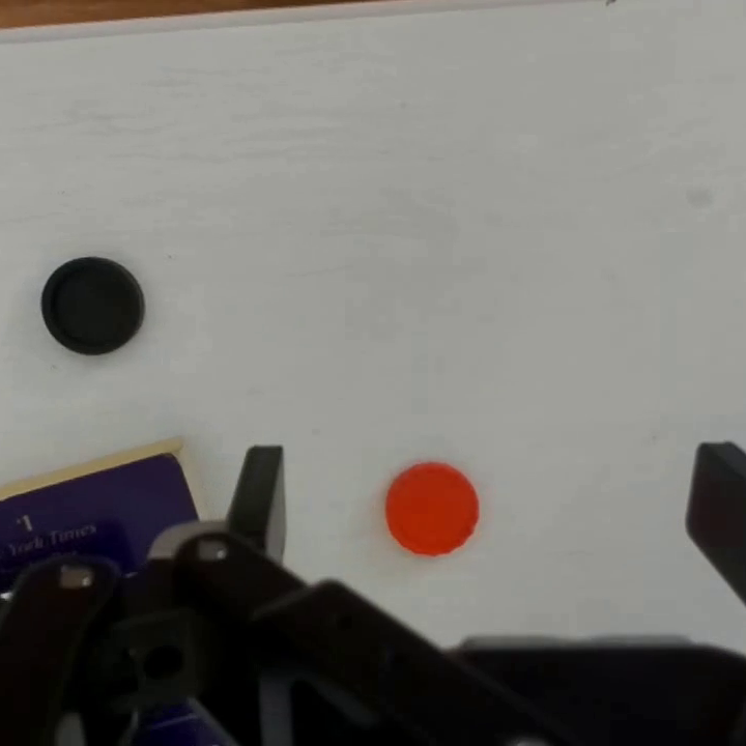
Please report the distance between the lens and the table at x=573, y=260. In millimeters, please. About 253 mm.
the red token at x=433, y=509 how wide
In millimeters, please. It's about 33 mm across.
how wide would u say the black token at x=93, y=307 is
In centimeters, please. Just about 3.2 cm.
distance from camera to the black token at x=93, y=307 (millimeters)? The black token at x=93, y=307 sits about 248 mm away.
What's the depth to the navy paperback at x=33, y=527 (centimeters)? The depth is 23.0 cm.
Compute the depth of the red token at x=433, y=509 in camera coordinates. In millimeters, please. Somewhere near 260 mm.
